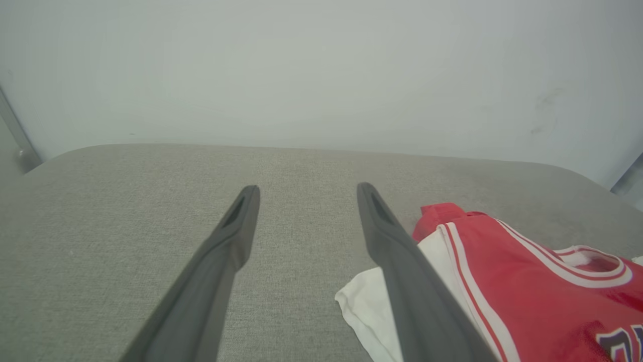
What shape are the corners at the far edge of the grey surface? The far corners are rounded.
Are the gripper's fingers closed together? No, they're apart.
Judging from the image, how far is the garment at x=528, y=292 from point x=121, y=214? (in inches) 16.6
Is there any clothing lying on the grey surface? Yes, there is clothing on the right side of the surface.
